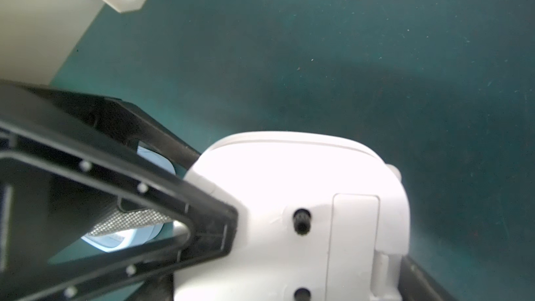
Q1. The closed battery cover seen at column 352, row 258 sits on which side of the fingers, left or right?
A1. right

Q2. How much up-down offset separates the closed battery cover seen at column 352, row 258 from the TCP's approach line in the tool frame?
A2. up: 2.1 cm

